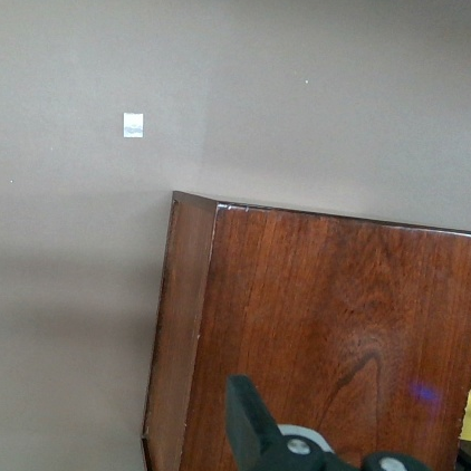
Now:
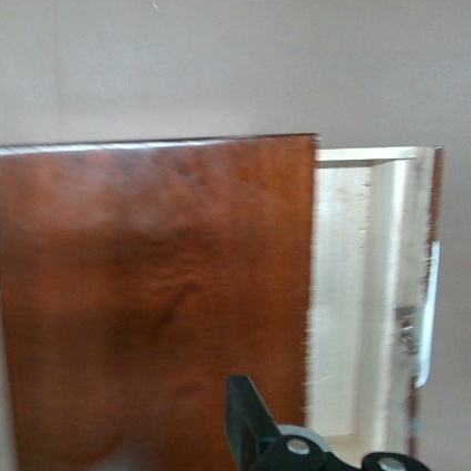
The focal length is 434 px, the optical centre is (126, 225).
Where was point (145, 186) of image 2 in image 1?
[352, 259]
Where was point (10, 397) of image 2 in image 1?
[187, 439]
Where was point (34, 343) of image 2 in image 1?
[221, 389]
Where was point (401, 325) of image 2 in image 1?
out of view
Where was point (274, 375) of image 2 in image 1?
[427, 447]
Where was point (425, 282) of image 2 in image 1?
out of view
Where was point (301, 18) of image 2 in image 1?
[428, 115]
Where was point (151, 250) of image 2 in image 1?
[344, 317]
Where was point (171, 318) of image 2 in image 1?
[348, 381]
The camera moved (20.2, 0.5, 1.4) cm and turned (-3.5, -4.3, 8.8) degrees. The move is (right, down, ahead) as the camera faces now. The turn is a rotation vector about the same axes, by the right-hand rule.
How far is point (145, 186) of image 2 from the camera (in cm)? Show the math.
Match in image 1: (352, 259)
Lens distortion: small
With the camera's turn undone = (352, 259) rotated by (3.5, 4.3, -8.8) degrees = (396, 194)
Shift in x = 396 − 145 = 251 px
Pixels from centre = 396 − 126 = 270 px
Depth = (focal length × move right − pixels from centre × move ahead) / shift = (434 × 20.2 − 270 × 1.4) / 251 = (8766.8 − 378) / 251 = 8388.8 / 251 = 33.4 cm
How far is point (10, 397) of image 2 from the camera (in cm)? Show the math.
Match in image 1: (187, 439)
Lens distortion: small
With the camera's turn undone = (187, 439) rotated by (3.5, 4.3, -8.8) degrees = (248, 396)
Shift in x = 248 − 10 = 238 px
Pixels from centre = 248 − 126 = 122 px
Depth = (focal length × move right − pixels from centre × move ahead) / shift = (434 × 20.2 − 122 × 1.4) / 238 = (8766.8 − 170.8) / 238 = 8596 / 238 = 36.1 cm
